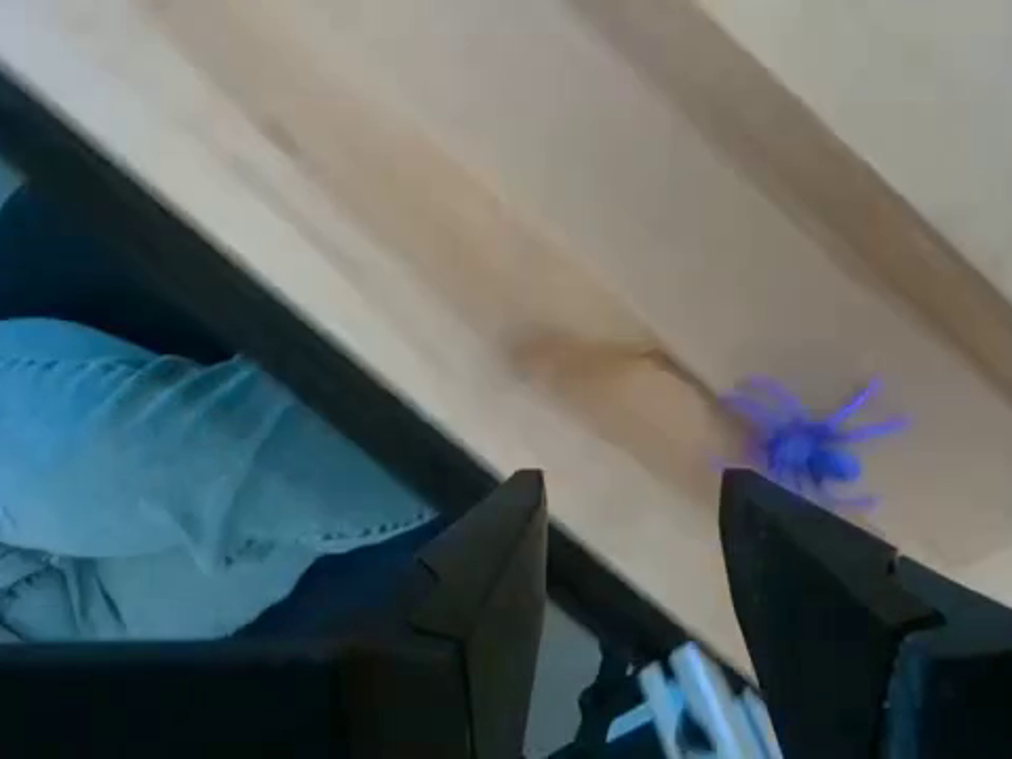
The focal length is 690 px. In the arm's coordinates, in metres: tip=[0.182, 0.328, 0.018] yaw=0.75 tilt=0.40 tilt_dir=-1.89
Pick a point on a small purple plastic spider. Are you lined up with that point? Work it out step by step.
Small purple plastic spider: at (798, 452)
Spot straight below the gripper: (679, 410)
Gap right in the picture ~ 0.023 m
Gap up in the picture ~ -0.005 m
Picture right, in the arm's axes = (cos(yaw), sin(yaw)) = (cos(0.75), sin(0.75)) = (0.732, 0.682)
Picture up, in the arm's axes = (-sin(yaw), cos(yaw)) = (-0.682, 0.732)
Move = gap right * picture right + gap up * picture up = 0.023 * (0.732, 0.682) + (-0.005) * (-0.682, 0.732) = (0.020, 0.012) m
Goal = tip + move = (0.182, 0.328) + (0.020, 0.012) = (0.202, 0.340) m
Length of the move = sqrt(0.020**2 + 0.012**2) = 0.023 m
Lined up (within 0.02 m)? 0.023 >= 0.02, so no
